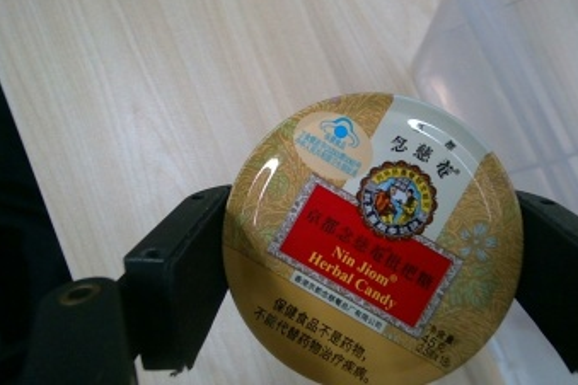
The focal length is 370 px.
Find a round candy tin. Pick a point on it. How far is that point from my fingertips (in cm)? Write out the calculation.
Where the fingertips would meet: pixel (357, 202), depth ≈ 11.2 cm
Round candy tin: pixel (372, 227), depth ≈ 7.4 cm
Forward = object depth − fingertip depth = 7.4 − 11.2 = -3.8 cm
Right of the fingertips ≈ 0.0 cm
Down from the fingertips ≈ 0.3 cm
Distance = √(forward² + right² + down²) = √((-3.8)² + 0.0² + 0.3²) = 3.8 cm
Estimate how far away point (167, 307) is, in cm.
6.2
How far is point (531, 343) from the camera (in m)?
0.211
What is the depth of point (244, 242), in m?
0.074
